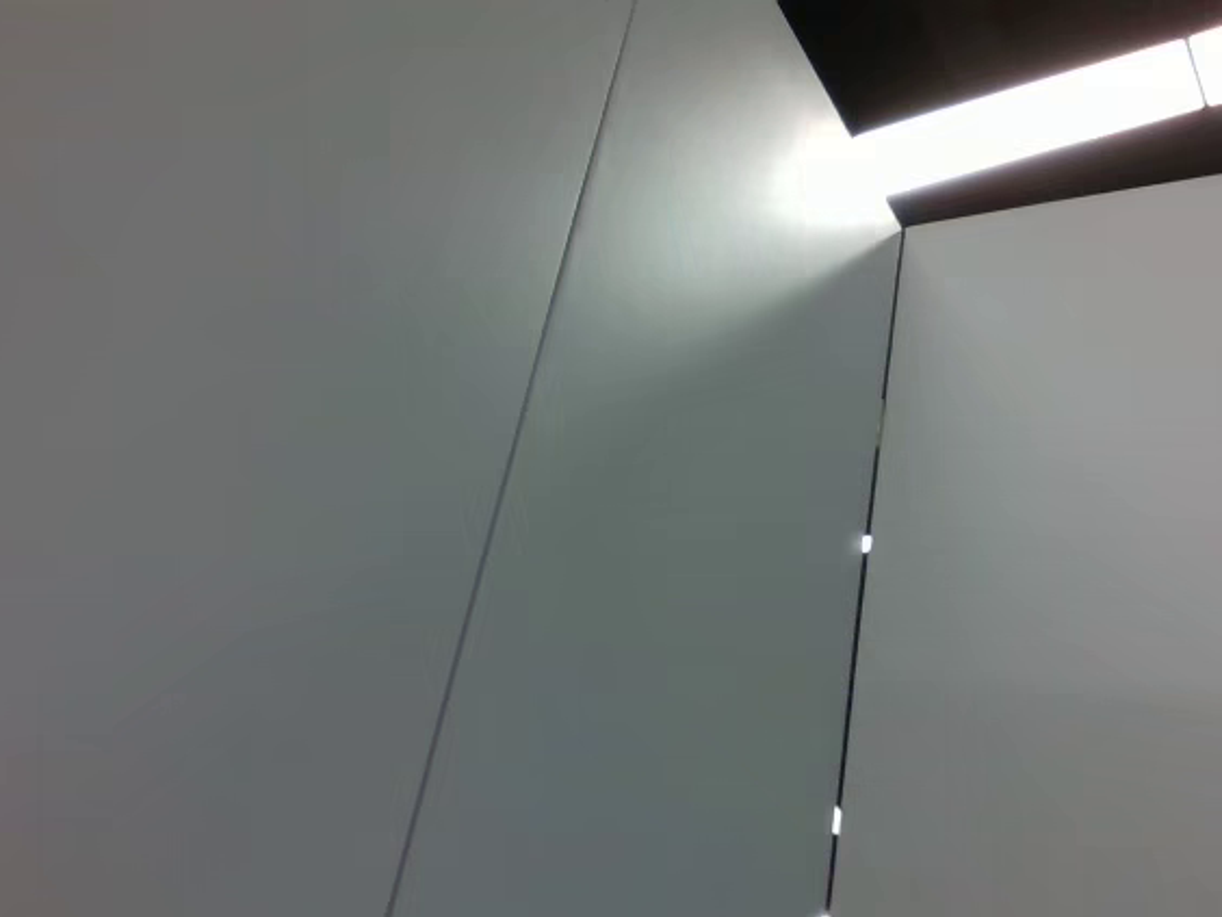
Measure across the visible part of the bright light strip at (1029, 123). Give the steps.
Actual size: about 14.7 cm
Edges: (1019, 88), (1038, 153)
Size in the image = sqrt((1038 - 1019)^2 + (153 - 88)^2) = 68 px
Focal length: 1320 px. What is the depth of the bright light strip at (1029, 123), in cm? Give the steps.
Depth = focal length * actual size / size in the image = 1320 * 14.7 / 68 = 285.4 cm
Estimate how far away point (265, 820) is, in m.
0.488
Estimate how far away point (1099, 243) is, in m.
1.068
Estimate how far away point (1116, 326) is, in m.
1.015
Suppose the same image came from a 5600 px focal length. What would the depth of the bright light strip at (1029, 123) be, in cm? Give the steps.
Depth = focal length * actual size / size in the image = 5600 * 14.7 / 68 = 1210.6 cm
